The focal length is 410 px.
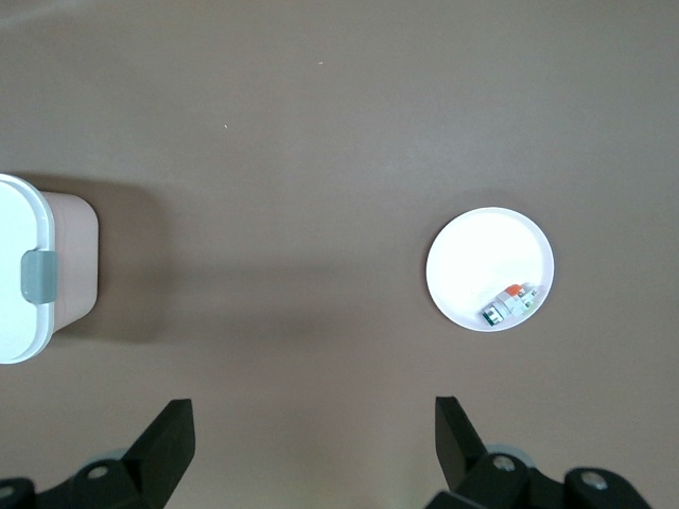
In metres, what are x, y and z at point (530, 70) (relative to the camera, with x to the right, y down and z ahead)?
(0.268, -0.263, 0.577)

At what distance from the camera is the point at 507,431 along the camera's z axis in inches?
25.46

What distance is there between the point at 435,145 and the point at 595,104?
23.1 cm

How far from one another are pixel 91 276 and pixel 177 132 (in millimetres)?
257

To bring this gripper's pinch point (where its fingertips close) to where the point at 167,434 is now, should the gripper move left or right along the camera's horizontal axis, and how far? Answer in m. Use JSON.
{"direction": "left", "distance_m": 0.043}

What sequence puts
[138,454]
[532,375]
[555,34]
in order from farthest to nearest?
[532,375], [555,34], [138,454]

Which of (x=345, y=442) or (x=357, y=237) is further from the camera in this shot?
(x=345, y=442)

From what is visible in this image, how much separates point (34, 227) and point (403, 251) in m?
0.48

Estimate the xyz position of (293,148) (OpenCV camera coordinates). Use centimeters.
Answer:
(-7.2, -15.9, 61.1)

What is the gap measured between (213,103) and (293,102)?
0.393 ft

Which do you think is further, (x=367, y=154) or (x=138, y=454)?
(x=367, y=154)

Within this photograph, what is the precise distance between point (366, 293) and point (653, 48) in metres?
0.53

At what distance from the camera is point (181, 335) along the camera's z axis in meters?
0.66

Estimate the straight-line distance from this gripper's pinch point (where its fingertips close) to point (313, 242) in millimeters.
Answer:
471

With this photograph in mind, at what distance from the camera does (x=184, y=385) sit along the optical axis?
0.67 m

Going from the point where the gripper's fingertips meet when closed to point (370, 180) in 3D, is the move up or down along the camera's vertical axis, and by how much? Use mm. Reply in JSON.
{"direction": "up", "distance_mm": 172}

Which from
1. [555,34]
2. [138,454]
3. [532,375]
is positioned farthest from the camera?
[532,375]

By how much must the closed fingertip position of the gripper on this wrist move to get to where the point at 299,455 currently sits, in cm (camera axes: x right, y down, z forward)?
(-5.9, 26.9, 51.0)

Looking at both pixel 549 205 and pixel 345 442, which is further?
pixel 345 442

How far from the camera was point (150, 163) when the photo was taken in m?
0.63

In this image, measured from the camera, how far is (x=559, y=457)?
64.7 centimetres

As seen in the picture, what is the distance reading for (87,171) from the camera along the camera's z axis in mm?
634

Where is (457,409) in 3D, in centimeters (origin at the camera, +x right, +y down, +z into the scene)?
(3.8, 5.1, 13.5)

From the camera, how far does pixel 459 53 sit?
1.901ft

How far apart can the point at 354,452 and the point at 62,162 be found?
2.146 ft

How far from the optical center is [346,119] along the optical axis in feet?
1.97

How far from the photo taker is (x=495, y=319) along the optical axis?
599mm
